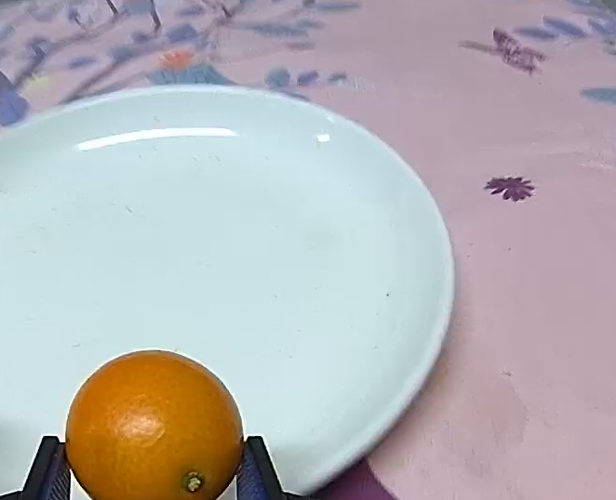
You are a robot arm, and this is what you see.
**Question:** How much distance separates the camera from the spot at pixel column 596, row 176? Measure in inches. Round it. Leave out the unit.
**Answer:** 12

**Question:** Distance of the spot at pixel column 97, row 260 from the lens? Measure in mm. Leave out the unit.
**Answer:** 247

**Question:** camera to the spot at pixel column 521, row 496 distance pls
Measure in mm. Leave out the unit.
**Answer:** 170

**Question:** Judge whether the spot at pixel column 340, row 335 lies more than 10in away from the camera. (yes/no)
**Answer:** no

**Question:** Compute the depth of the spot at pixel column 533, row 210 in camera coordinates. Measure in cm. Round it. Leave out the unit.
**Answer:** 27

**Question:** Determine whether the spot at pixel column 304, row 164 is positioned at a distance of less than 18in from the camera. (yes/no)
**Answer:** yes

